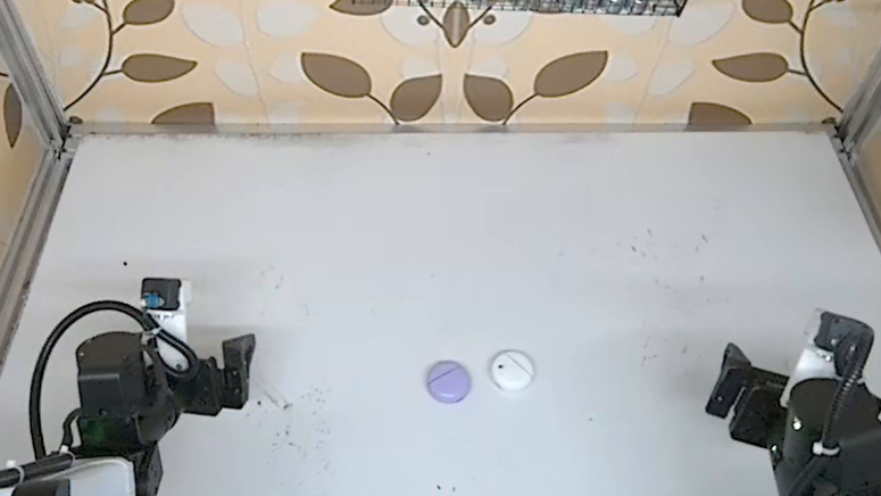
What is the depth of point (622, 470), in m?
0.906
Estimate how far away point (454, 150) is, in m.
1.217
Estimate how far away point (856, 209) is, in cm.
113.3
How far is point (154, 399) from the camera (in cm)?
76.0
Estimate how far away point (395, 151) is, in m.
1.217
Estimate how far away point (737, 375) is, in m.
0.756
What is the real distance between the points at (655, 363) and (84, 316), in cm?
63.7
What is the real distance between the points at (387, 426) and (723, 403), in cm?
35.9
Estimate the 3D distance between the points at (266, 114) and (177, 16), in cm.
20.0
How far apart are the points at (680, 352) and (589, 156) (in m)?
0.331
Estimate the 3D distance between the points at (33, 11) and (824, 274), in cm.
108.6
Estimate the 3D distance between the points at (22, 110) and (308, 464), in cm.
68.1
